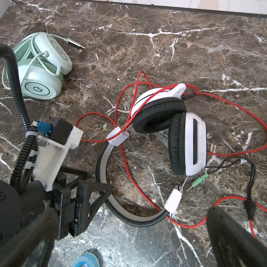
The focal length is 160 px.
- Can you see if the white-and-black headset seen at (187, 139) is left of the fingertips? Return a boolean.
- False
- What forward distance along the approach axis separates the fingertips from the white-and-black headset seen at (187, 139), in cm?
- Around 12.7 cm
